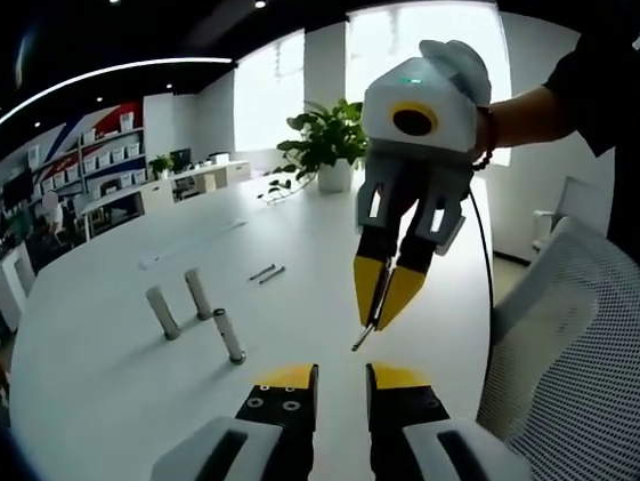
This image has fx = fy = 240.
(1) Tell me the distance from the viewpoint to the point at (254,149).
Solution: about 380.8 centimeters
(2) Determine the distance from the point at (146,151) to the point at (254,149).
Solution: about 248.4 centimeters
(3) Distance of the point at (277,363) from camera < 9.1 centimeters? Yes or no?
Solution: no
